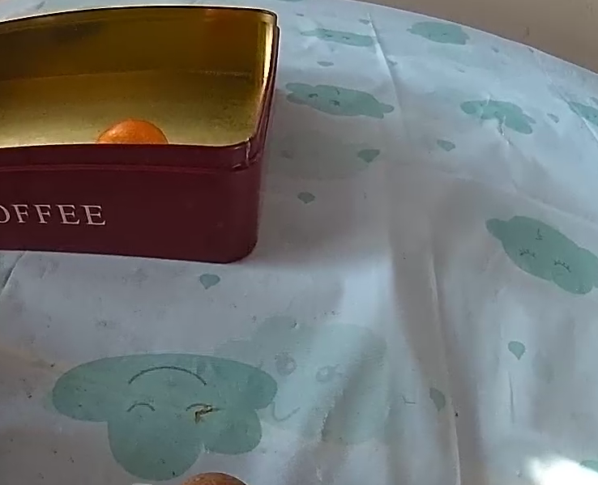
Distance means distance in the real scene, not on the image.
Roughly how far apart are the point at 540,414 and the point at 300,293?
10.0 cm

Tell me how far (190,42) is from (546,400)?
27.9 cm

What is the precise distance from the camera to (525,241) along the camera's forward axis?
0.756 ft

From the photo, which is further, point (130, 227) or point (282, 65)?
point (282, 65)

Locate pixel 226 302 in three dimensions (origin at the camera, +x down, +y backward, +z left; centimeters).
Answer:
(2.1, -17.6, 2.6)

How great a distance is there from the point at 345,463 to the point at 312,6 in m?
0.452

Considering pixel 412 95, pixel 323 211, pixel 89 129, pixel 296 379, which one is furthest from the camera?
pixel 412 95

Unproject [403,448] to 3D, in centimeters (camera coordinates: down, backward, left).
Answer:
(6.0, -14.0, -3.3)

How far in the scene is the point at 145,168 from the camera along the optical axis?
0.531ft

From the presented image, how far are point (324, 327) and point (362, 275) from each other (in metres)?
0.031

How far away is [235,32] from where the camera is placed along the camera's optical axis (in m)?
0.297

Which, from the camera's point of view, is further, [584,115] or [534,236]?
[584,115]

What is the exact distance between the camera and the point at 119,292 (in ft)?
0.572

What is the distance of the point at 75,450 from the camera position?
127 mm

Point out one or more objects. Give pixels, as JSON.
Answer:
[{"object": "tin", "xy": [134, 132]}]

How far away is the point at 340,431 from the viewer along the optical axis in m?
0.143

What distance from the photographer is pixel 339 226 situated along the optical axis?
21.4cm

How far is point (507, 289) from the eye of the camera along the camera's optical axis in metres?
0.203
